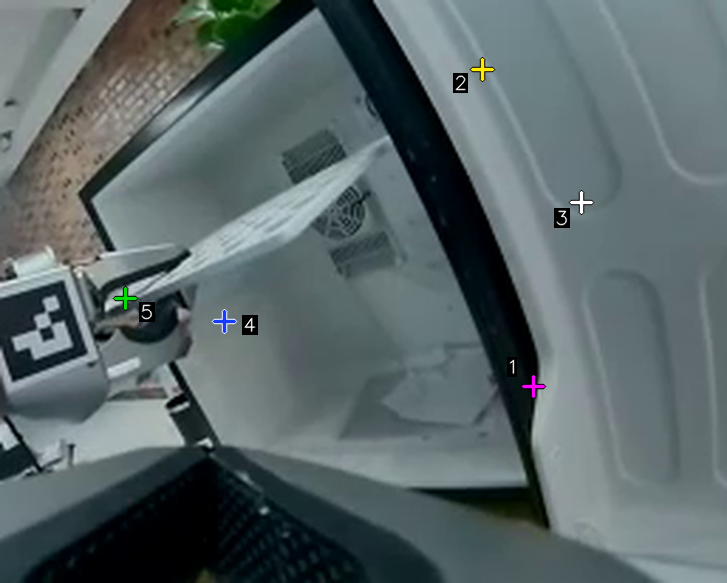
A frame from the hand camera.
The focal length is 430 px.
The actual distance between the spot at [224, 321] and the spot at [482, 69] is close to 50.7 cm.
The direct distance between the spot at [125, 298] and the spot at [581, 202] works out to 27.4 cm.
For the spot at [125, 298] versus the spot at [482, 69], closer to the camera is the spot at [482, 69].
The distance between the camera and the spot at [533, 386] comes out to 26.4 cm.
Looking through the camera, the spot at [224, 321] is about 60.6 cm away.
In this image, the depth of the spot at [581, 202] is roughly 21.6 cm.
